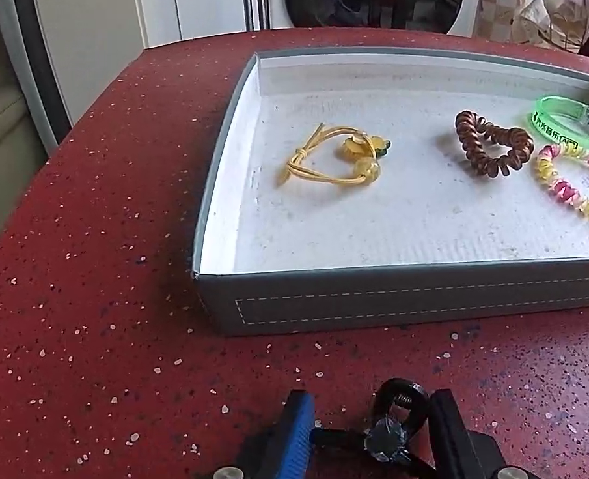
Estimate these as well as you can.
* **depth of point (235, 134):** 8.5 inches.
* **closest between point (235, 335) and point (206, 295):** Point (206, 295).
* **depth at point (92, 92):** 34.3 inches.
